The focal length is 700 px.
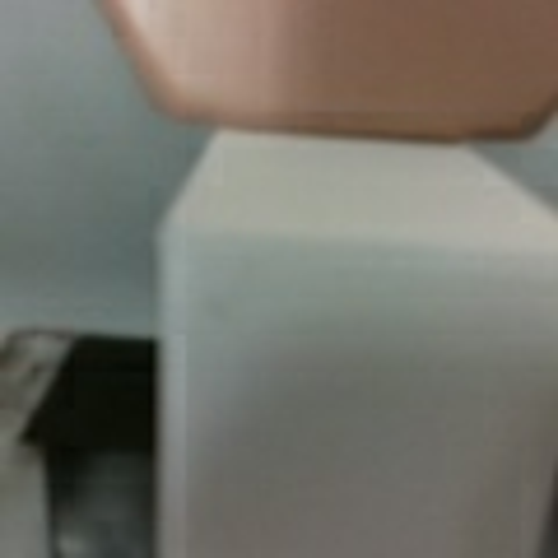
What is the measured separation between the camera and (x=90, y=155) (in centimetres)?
12.0

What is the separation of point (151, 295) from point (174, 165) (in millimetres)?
25

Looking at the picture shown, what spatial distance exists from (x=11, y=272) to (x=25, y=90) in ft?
0.11

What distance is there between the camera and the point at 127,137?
0.12 m

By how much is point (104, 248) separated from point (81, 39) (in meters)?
0.04

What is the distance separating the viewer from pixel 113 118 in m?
0.12

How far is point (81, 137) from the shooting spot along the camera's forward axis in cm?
11.8

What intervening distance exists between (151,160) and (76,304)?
31 mm

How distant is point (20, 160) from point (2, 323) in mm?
31

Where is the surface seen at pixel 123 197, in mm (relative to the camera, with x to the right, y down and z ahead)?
(-31, -18, 122)

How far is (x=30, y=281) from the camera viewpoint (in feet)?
0.42

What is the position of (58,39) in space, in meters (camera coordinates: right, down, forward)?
(-0.038, -0.041, 0.112)

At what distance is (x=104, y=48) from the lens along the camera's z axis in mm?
113

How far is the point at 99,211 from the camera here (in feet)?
0.41

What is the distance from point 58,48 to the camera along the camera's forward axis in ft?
0.37

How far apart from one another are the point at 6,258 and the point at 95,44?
41 mm

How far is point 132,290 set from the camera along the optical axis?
13.0 centimetres

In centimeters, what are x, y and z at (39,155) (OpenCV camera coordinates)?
(-4.4, -2.4, 12.0)
